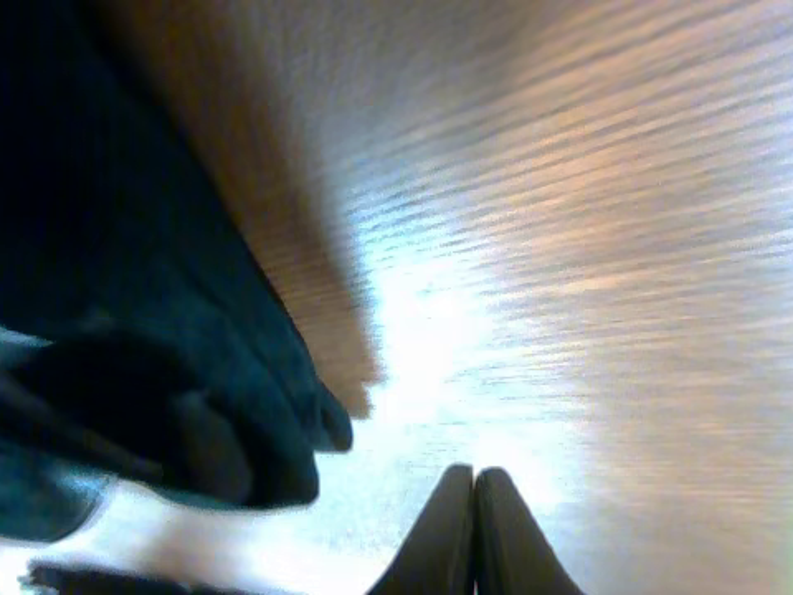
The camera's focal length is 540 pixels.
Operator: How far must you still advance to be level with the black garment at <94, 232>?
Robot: Approximately 2.4 centimeters
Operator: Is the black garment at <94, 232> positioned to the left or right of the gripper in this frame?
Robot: Left
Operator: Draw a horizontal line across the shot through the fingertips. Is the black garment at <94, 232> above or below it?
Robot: Above
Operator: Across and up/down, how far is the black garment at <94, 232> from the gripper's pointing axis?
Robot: 7.1 centimeters to the left and 4.0 centimeters up
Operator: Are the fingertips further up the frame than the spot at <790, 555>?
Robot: Yes
